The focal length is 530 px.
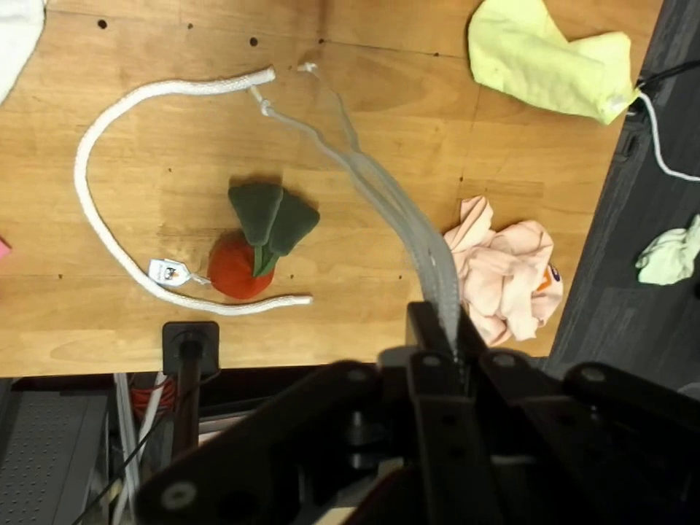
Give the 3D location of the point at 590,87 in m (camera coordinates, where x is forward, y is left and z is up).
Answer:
(0.587, -0.261, 0.190)

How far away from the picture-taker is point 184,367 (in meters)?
0.705

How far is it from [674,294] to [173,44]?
226.8cm

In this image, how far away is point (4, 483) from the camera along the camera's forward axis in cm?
129.5

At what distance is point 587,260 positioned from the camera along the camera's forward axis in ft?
6.759

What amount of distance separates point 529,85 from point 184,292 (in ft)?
1.666

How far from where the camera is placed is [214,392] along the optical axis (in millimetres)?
1336

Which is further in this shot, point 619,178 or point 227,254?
point 619,178

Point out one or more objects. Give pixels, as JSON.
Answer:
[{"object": "thicker white rope", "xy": [82, 171]}, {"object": "thin white rope", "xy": [293, 300]}]

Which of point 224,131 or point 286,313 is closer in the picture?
point 224,131

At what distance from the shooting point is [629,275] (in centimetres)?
213.9

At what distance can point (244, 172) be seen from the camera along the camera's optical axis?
667 mm

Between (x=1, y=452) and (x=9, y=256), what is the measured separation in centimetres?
102.7

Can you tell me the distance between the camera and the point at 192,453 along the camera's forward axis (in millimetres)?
94

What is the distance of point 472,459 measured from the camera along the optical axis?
0.287ft

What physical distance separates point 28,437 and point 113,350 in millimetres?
977

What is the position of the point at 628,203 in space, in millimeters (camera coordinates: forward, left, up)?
(2006, -1030, 220)

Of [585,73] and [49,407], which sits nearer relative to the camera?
[585,73]
